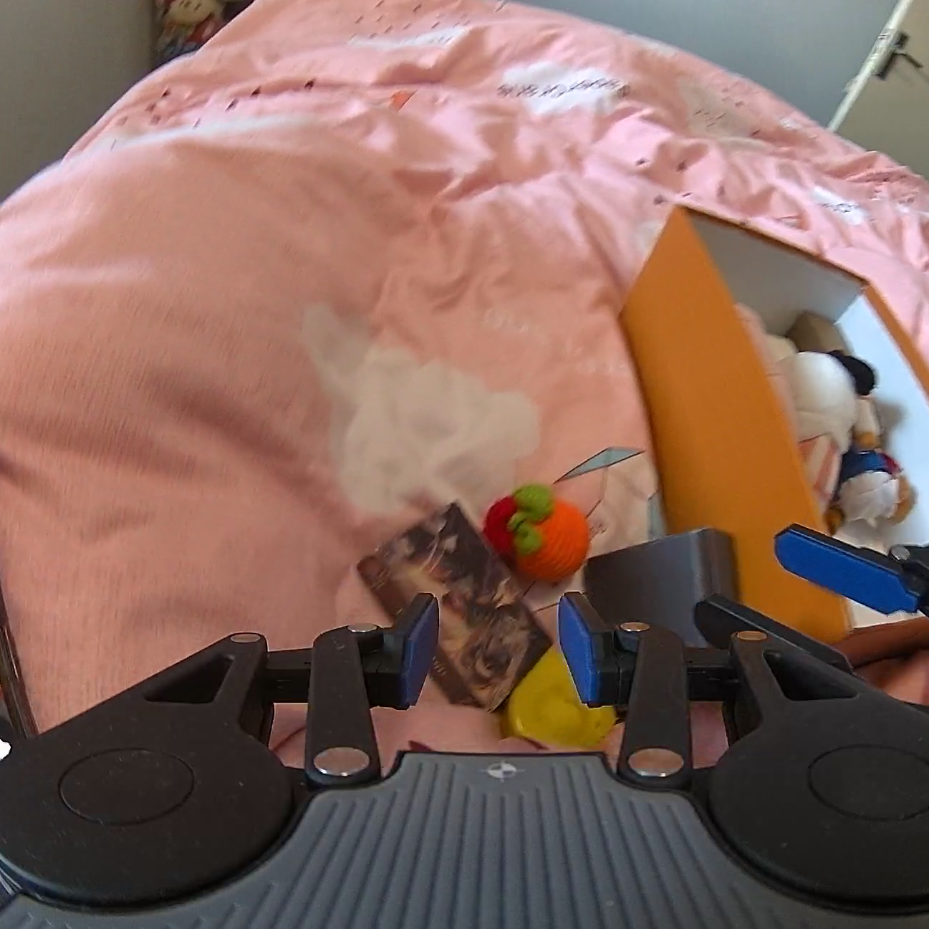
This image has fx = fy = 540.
Horizontal centring check: should the grey flat case near (655, 576) move left or right, with the camera held still?
A: right
B: left
B
Is the knitted orange ball thinner than 0.09 m in width?
A: No
B: Yes
B
Is the dark picture card positioned on the right or on the left of the box near (721, 437), as seen in the image?
A: right
B: left
B
Which way along the image's horizontal axis does the box near (721, 437) need to go to meet the knitted orange ball? Choose left or right.
A: right
B: left
B
Relative to the dark picture card, is the box near (721, 437) up or down in the image?
A: up
B: down
A
